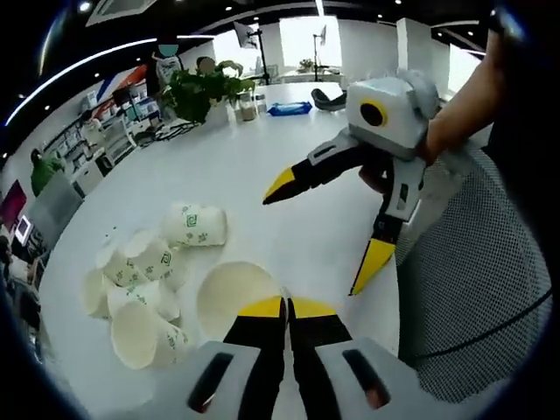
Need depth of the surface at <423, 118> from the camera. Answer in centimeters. 11.5
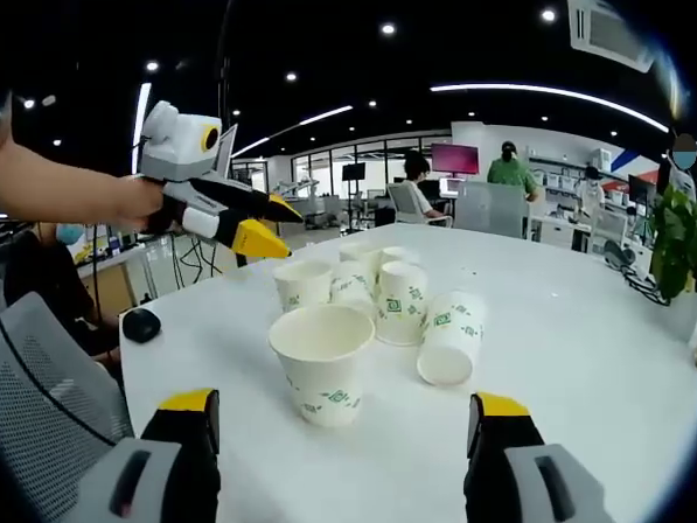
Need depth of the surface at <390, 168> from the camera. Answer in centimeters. 529.4
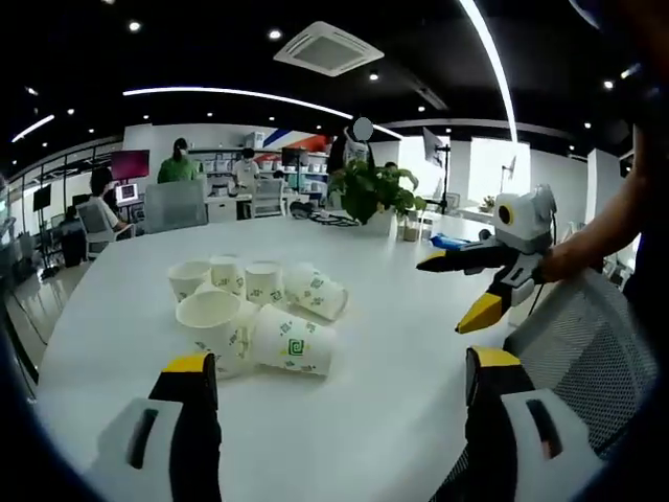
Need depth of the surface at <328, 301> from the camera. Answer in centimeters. 30.9
